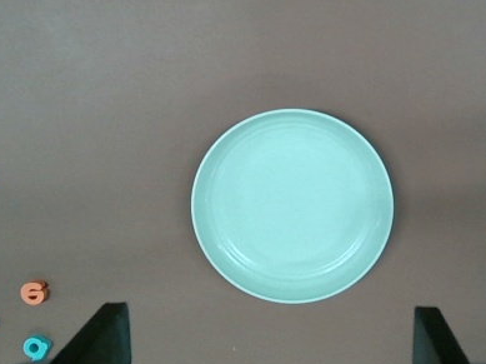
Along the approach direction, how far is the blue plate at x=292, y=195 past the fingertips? 0.330 m
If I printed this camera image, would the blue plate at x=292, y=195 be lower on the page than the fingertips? no
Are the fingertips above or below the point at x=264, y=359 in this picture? above
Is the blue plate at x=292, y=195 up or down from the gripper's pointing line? down
